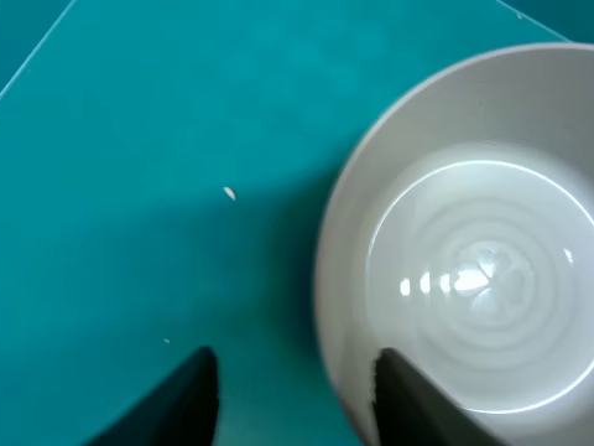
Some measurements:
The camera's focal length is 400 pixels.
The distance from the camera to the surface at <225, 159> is 6 inches.
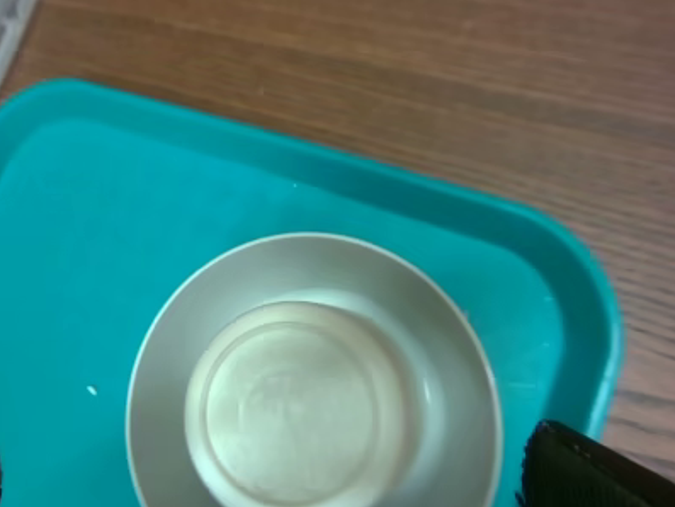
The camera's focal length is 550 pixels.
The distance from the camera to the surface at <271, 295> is 8 inches.
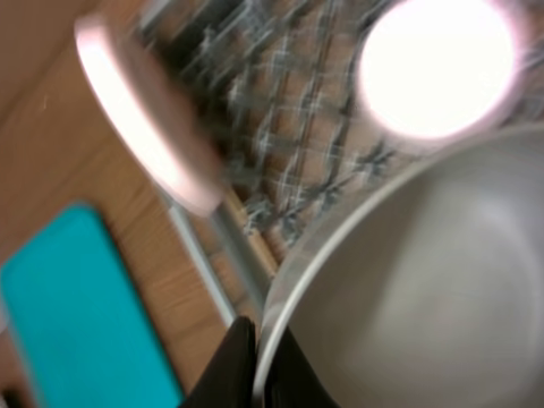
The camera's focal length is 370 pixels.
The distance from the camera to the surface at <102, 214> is 21 inches.
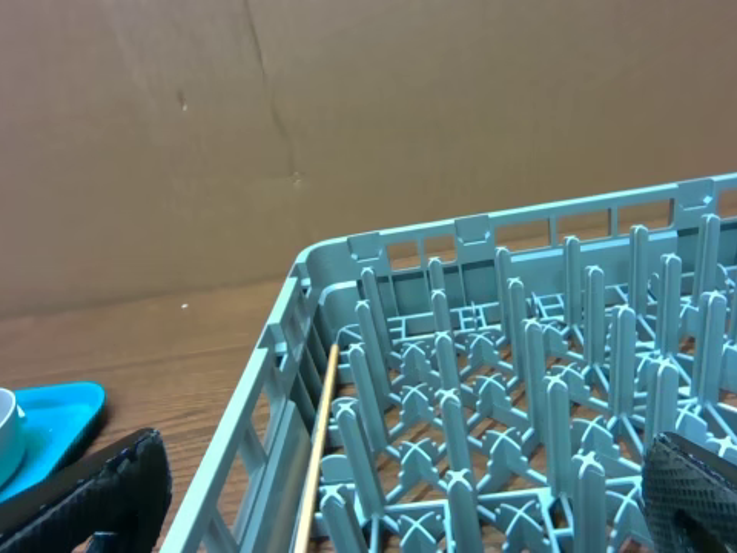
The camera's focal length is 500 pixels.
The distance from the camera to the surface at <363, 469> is 10 inches.
